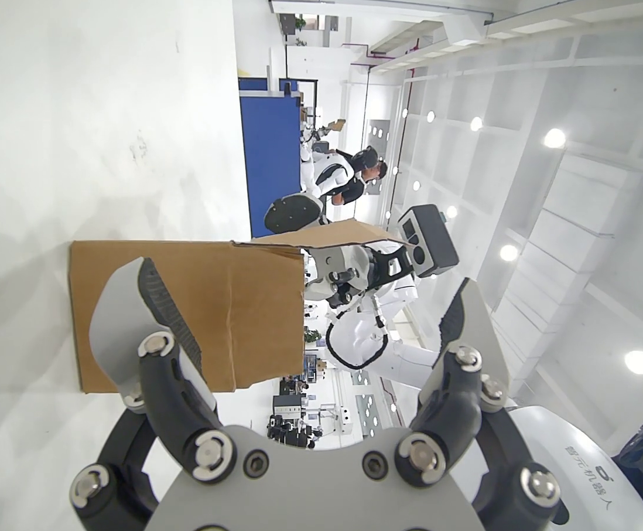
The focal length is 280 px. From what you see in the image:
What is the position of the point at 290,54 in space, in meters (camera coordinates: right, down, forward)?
(-0.673, -4.615, 6.028)

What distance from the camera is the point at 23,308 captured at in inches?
4.05

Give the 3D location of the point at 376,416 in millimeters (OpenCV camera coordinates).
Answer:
(1091, 3004, 5515)

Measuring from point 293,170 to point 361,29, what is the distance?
272.82 inches

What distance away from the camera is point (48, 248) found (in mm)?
116

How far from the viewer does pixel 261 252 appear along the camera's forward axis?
0.164 m

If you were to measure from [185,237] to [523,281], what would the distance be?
19.358 feet

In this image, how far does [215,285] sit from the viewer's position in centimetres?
16.0

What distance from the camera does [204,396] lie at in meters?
0.082

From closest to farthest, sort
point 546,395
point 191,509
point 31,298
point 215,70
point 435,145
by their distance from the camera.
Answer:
point 191,509 → point 31,298 → point 215,70 → point 546,395 → point 435,145

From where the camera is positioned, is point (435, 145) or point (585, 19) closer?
point (585, 19)

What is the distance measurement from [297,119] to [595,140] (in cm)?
501.0

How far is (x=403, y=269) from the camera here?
33.7cm

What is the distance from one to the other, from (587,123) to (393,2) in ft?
11.660

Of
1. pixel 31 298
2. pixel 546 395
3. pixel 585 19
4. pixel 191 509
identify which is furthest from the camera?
pixel 546 395

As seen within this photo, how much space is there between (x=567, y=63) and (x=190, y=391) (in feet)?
19.997

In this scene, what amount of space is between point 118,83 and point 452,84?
23.774ft

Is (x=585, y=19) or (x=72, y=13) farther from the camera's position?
(x=585, y=19)

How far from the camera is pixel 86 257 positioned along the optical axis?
0.131 meters

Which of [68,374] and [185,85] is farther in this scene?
[185,85]

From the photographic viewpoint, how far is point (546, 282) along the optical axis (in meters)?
4.500

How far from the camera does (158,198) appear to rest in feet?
0.732

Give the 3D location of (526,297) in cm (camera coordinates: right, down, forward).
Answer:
(356.4, 55.3, 484.1)
